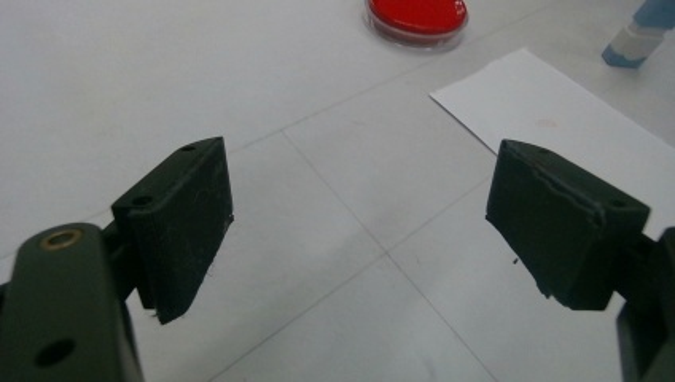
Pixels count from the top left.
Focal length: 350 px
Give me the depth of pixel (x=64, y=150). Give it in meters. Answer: 0.177 meters
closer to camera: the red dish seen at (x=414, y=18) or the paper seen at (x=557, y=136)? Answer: The paper
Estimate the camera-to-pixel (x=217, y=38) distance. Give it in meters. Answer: 0.240 meters
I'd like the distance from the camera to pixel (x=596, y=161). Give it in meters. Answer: 0.206 meters
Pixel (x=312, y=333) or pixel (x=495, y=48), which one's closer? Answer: Pixel (x=312, y=333)
